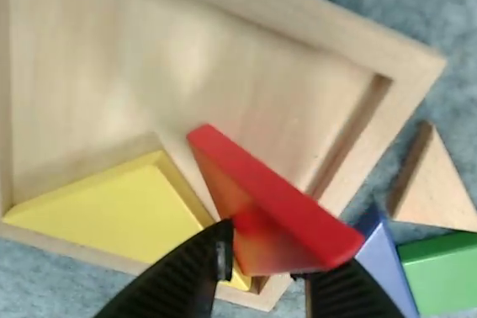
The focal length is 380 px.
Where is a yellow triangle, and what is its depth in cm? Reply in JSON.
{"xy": [108, 208], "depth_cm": 13.1}
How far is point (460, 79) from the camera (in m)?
0.108
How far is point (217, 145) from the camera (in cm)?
10.7
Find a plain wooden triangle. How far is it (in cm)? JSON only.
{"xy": [436, 190], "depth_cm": 11.9}
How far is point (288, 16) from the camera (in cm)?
9.3
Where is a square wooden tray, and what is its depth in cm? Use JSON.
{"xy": [402, 60], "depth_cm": 9.7}
